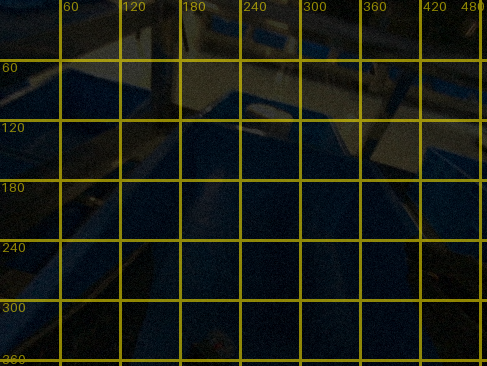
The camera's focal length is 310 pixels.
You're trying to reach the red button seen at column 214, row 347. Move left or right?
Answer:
It's left for the red button seen at column 214, row 347.
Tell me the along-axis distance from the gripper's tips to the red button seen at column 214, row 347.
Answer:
12.6 cm or so.
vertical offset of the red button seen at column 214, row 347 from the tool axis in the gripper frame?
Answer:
Move 24.9 cm down.
